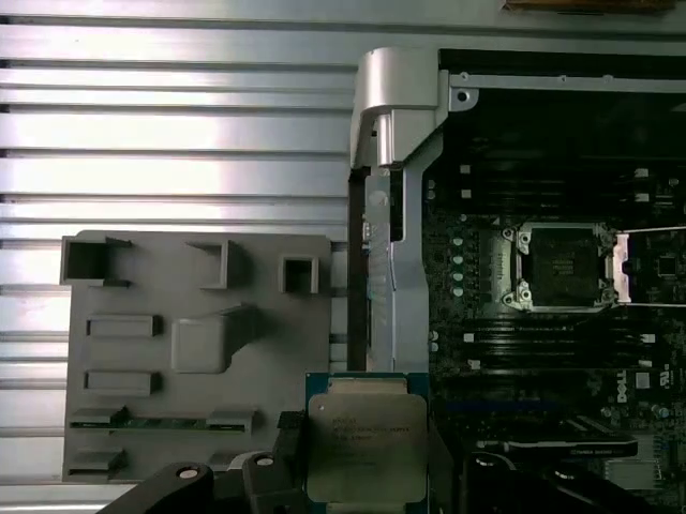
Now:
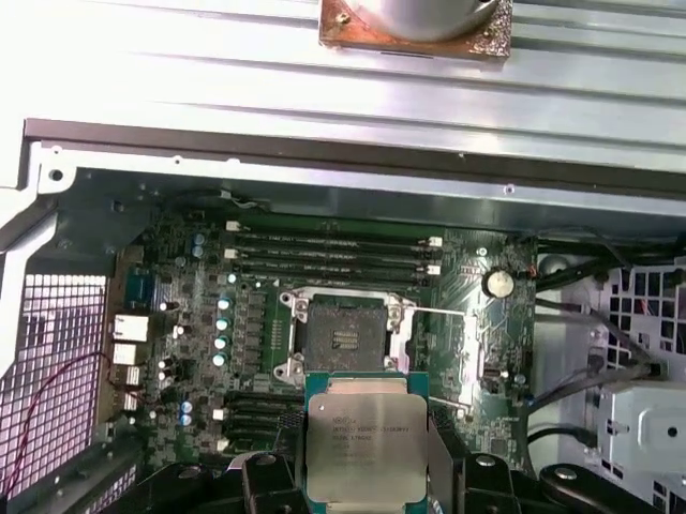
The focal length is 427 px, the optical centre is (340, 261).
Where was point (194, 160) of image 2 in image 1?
[576, 77]
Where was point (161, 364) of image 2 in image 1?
hidden
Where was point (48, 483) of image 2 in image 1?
hidden
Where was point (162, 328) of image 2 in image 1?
hidden
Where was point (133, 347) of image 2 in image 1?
hidden
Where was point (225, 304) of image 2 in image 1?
[460, 241]
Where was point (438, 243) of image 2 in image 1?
[645, 174]
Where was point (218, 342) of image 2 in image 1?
[456, 275]
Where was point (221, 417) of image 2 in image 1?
[472, 339]
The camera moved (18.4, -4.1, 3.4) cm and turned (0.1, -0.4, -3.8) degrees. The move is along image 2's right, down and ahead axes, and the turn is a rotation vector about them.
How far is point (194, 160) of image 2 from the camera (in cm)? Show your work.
Match in image 1: (576, 77)
Lens distortion: small
With the camera's turn undone = (576, 77) rotated by (-0.1, 0.4, 3.8) degrees = (591, 93)
Parallax in x = 591 - 194 = 397 px
Pixels from centre = 591 - 340 = 251 px
Depth = (focal length * move right - pixels from centre * move ahead) / parallax = (427 * 18.4 - 251 * 3.4) / 397 = (7856.8 - 853.4) / 397 = 7003.4 / 397 = 17.6 cm
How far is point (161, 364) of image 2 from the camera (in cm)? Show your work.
Match in image 1: hidden, so can't triangulate
Estimated depth ≈ 30.5 cm
